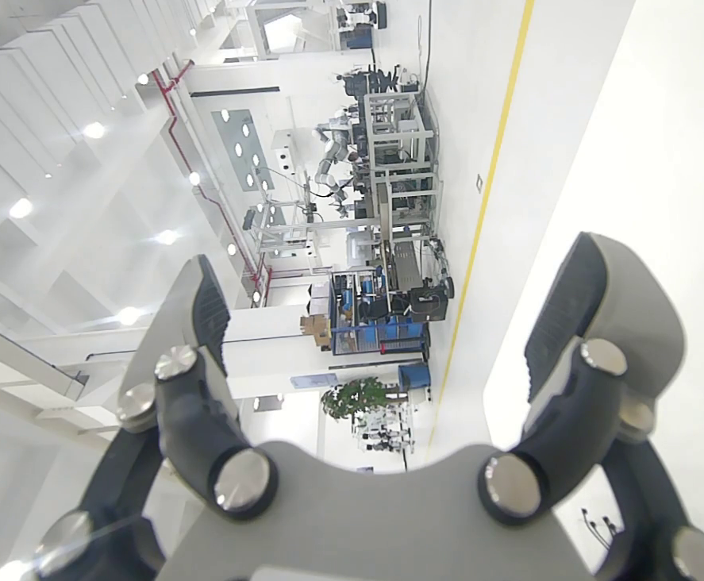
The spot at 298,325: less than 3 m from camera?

No.

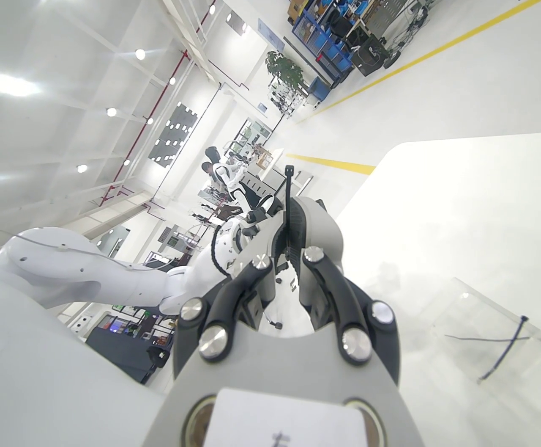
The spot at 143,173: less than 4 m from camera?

No.

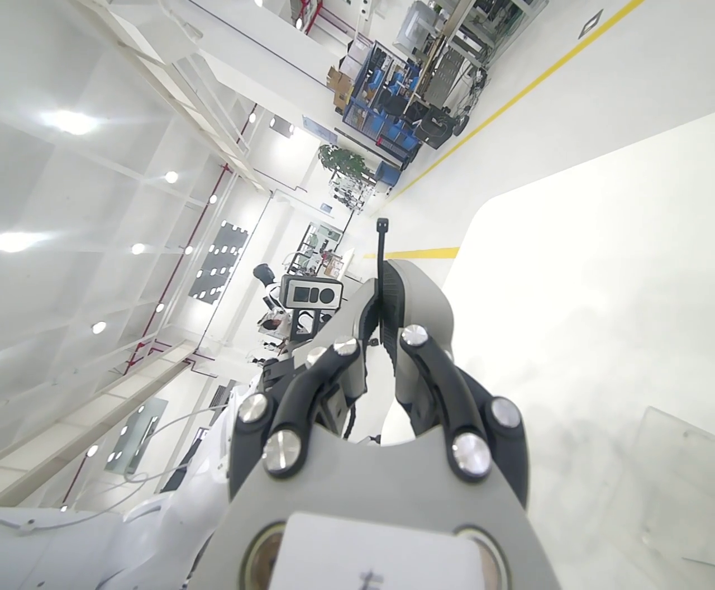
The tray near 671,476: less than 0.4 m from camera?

Yes.

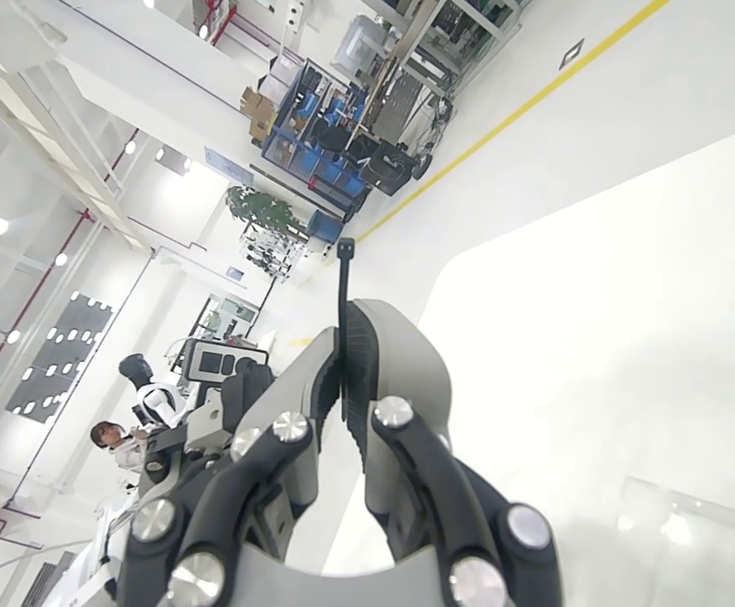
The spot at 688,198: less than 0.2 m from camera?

No.

